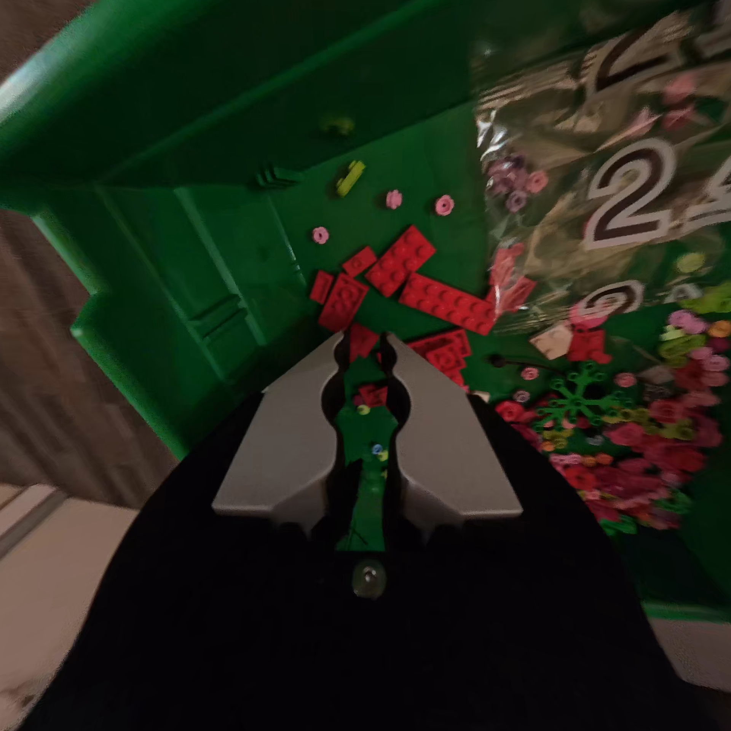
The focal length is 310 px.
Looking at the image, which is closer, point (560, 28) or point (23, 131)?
point (23, 131)

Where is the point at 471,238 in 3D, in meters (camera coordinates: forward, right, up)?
(0.136, 0.047, 0.056)

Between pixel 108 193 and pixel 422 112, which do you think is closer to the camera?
pixel 108 193

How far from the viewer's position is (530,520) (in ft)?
0.203

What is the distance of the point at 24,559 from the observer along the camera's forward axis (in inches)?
75.76

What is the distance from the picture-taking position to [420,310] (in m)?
0.153

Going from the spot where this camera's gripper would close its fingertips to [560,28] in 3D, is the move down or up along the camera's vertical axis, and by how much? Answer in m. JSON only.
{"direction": "up", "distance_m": 0.071}

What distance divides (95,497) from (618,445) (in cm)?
309.9

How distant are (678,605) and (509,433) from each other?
0.201 metres

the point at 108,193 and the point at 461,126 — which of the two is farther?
the point at 461,126

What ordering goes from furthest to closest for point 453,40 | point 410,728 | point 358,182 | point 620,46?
point 358,182, point 620,46, point 453,40, point 410,728

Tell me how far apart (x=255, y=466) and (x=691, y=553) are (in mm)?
266

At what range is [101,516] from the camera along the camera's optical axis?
2.209 meters

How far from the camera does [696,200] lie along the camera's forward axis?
3.96 inches

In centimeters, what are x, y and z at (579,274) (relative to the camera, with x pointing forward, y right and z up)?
(12.6, 8.8, 3.7)

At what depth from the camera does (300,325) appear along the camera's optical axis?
0.514 ft

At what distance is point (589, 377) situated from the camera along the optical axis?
153 mm

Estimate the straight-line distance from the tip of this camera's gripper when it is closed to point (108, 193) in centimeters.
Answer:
10.3

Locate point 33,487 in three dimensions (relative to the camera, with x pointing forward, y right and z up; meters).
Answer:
(2.284, -2.471, -0.906)

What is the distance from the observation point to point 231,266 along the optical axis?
4.59 inches

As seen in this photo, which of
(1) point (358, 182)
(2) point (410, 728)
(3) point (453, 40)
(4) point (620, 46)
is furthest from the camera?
(1) point (358, 182)

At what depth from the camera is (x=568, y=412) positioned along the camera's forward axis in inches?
6.56

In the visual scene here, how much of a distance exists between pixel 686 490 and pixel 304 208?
265 millimetres

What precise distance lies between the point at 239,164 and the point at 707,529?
288mm

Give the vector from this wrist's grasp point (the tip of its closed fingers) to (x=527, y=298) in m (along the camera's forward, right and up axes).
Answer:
(-0.017, 0.071, 0.014)

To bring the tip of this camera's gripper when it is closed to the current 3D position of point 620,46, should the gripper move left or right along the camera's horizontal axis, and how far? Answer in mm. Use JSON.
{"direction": "right", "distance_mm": 77}

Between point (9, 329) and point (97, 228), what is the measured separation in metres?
2.128
